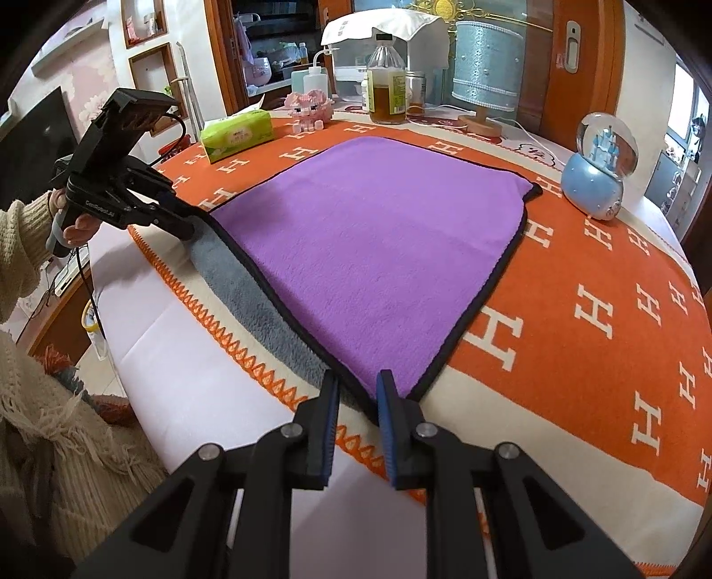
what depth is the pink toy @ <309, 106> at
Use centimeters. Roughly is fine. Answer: Approximately 41 centimeters.
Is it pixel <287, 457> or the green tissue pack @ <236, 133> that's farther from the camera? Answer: Looks like the green tissue pack @ <236, 133>.
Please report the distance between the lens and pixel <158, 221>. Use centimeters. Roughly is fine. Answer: It's about 19 centimeters away.
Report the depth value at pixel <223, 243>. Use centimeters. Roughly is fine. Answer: Roughly 21 centimeters from the viewpoint.
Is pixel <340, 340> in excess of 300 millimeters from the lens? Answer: no
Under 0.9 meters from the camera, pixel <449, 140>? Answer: yes
